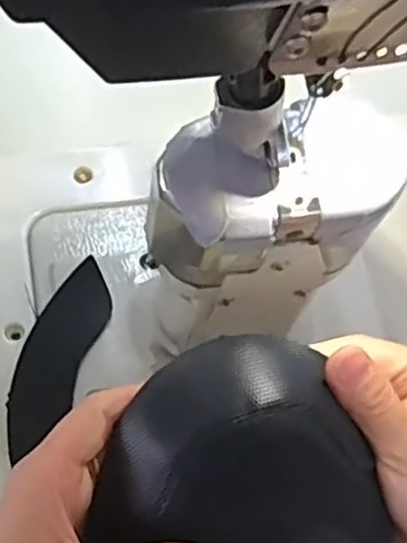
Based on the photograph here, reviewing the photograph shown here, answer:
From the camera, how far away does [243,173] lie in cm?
27.9

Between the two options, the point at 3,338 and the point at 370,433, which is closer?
the point at 370,433

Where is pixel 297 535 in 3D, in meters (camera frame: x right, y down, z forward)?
(0.037, 0.103, 0.272)

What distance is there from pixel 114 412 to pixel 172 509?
4.4 centimetres

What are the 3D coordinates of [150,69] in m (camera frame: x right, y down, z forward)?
(-0.015, -0.055, 0.204)

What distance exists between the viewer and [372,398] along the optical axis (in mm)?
277

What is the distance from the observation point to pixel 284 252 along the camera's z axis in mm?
306

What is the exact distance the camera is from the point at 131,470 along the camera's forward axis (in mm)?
271

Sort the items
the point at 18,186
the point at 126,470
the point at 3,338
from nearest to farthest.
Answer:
the point at 126,470
the point at 3,338
the point at 18,186

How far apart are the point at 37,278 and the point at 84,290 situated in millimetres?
36

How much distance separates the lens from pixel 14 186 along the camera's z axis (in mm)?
473

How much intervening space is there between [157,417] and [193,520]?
0.043 metres

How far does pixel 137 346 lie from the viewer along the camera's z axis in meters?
0.418

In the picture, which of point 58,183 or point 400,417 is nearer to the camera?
point 400,417

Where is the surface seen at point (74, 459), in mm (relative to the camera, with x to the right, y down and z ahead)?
(-50, 74, 270)

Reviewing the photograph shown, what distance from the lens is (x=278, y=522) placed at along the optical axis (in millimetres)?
272

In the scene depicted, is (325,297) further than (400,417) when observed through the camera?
Yes

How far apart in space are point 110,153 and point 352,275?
175 mm

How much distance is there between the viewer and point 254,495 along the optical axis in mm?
273

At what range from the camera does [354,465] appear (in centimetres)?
28.3

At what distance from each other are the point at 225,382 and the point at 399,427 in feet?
0.228

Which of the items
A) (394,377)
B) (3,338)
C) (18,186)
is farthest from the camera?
(18,186)

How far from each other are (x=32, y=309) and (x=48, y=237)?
0.049m
